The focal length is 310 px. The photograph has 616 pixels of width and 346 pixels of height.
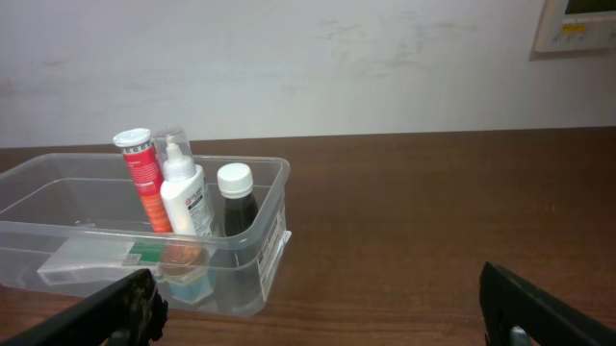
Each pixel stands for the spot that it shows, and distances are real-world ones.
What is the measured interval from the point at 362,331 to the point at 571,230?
0.276m

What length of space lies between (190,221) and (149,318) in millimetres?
229

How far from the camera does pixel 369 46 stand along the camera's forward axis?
55.4 centimetres

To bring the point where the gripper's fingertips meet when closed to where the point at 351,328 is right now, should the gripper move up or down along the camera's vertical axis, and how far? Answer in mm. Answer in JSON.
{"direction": "down", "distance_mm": 98}

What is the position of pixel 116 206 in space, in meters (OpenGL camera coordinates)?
(-0.243, -0.044, -0.401)

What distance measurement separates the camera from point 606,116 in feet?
1.905

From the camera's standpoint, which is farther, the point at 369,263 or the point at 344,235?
the point at 344,235

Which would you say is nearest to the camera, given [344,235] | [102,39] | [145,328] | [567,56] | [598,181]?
[145,328]

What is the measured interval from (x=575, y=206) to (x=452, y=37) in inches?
12.68

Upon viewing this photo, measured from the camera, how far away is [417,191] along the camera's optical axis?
0.436 metres

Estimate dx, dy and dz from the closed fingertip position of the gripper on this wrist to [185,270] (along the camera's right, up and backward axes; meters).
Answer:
(-0.099, -0.047, -0.164)

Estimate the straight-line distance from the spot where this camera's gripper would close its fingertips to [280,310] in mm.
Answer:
212

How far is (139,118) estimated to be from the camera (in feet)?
2.110

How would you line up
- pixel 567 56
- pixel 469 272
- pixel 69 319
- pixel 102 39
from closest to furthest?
1. pixel 69 319
2. pixel 469 272
3. pixel 567 56
4. pixel 102 39

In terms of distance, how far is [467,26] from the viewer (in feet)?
1.716

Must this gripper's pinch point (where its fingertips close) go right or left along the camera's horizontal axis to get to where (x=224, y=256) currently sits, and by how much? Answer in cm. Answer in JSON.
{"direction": "left", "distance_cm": 6.1}

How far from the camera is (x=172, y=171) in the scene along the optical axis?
29.4 cm

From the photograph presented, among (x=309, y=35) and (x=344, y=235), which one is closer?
(x=344, y=235)

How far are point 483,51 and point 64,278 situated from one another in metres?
0.674

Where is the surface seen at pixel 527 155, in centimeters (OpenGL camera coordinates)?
(36.5, 2.8, -50.8)

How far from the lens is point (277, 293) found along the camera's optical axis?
30.0cm

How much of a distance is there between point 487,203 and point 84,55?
0.731 meters

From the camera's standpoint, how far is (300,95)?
60.3 cm

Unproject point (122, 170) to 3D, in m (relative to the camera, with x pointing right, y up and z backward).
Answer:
(-0.219, 0.002, -0.373)

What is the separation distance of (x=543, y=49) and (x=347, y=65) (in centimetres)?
32.5

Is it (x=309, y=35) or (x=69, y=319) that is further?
(x=309, y=35)

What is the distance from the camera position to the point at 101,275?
0.289 meters
